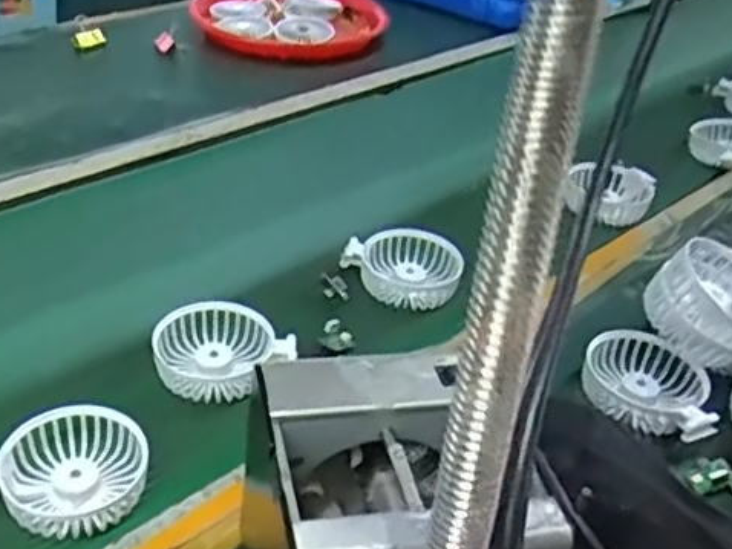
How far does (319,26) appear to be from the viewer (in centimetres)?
114.1

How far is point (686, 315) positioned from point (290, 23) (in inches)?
28.09

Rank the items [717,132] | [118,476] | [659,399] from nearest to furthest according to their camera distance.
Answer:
[118,476] < [659,399] < [717,132]

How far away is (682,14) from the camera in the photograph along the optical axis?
4.241 ft

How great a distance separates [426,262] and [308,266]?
11.1 cm

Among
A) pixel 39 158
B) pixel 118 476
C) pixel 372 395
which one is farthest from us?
pixel 39 158

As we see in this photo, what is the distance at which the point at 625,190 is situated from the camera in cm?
86.1

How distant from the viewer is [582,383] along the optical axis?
0.65 metres

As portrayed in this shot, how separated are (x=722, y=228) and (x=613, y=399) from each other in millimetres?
304

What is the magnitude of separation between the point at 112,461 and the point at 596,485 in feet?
0.97

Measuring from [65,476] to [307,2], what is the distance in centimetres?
80.5

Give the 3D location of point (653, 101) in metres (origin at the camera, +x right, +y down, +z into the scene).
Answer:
(0.389, -0.235, 1.174)

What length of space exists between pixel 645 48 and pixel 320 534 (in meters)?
1.21

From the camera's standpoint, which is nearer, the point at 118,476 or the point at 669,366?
the point at 118,476

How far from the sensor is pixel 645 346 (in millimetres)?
679

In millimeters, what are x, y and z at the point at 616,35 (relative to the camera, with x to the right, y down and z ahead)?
(412, -394, 1421)

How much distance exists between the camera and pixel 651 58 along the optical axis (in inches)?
52.93

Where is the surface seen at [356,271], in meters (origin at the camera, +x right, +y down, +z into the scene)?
(-0.009, -0.003, 0.732)

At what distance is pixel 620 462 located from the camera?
49.7cm

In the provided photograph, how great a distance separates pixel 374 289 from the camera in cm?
73.1

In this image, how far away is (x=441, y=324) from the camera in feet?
2.39

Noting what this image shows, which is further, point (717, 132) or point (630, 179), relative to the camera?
point (717, 132)
